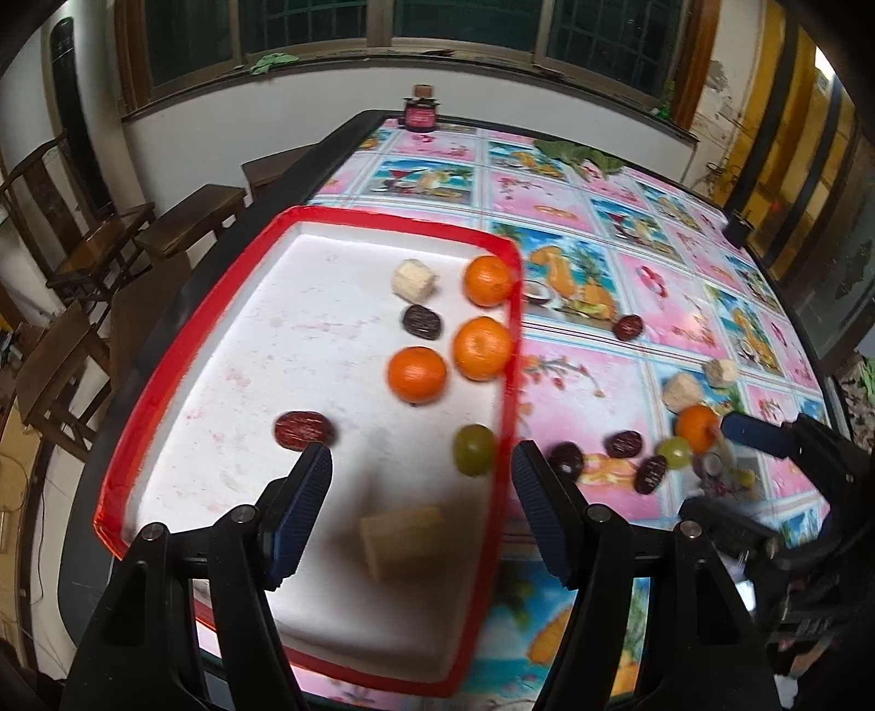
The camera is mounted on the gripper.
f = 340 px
Question: If the arm carries something sideways from the red date at (304,430) to the green grape at (473,450), which direction does it move across the picture, left or right?
Answer: right

Question: If the red date at (304,430) and the green grape at (473,450) were swept rightward together in the camera's view, which of the red date at (304,430) or the green grape at (473,450) would be at the back, liable to be bumped from behind?
Answer: the red date

Question: If this photo were flipped upside down, would the green grape at (473,450) appear below the dark date at (421,321)?
Answer: no

Question: Should the camera swing right or left to bring the red-rimmed white tray at (181,350) toward the centre of the view?
Answer: left

Question: I want a half-size crop that excludes the part of the red-rimmed white tray at (181,350). Which half do I discard, left or right?
Answer: left

